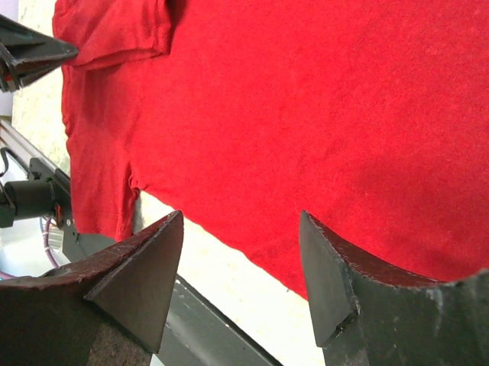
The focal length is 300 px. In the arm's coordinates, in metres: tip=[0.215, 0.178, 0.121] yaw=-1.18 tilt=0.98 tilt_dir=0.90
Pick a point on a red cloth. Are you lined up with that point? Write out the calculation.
Red cloth: at (341, 110)
Where the gripper would land if lowered straight down: (327, 197)
Gap right in the image: about 0.011 m
Gap up in the image: about 0.066 m
Image right, in the arm's axes = (cos(yaw), sin(yaw)) = (cos(-1.18), sin(-1.18)) = (0.381, -0.925)
Image up, in the arm's axes = (-sin(yaw), cos(yaw)) = (0.925, 0.381)
Move = gap right * image right + gap up * image up = 0.011 * (0.381, -0.925) + 0.066 * (0.925, 0.381) = (0.065, 0.015) m
Goal = tip + move = (0.215, 0.178) + (0.065, 0.015) = (0.280, 0.193) m
Distance to move = sqrt(0.065^2 + 0.015^2) = 0.067 m
Lined up (within 0.02 m)? 0.067 >= 0.02, so no
